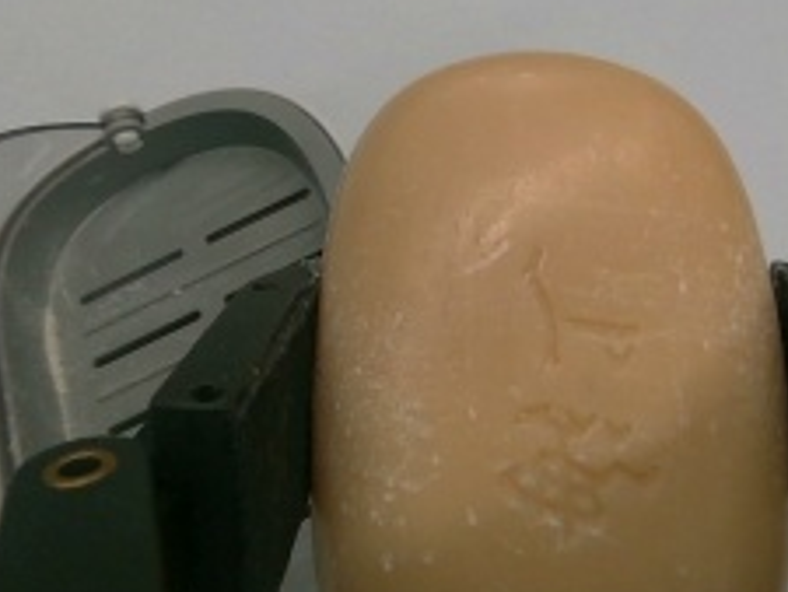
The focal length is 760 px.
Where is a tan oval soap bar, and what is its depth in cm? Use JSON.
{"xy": [555, 446], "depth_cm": 7.5}
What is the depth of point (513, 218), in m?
0.08
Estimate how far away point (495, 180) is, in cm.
8.6
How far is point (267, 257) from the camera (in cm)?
16.5
